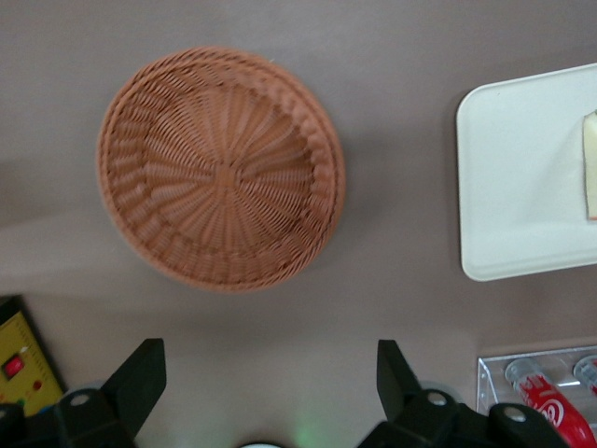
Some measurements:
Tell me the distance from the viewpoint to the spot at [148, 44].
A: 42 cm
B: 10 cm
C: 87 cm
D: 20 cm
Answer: A
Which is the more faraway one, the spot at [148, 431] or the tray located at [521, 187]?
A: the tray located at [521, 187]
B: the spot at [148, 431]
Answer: B
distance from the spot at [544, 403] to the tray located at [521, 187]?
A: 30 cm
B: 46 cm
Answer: A
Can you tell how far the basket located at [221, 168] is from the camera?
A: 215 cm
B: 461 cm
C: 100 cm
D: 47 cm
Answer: D
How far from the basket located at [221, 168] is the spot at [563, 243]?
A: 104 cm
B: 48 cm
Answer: B
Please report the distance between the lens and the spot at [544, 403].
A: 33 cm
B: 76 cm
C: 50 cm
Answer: C
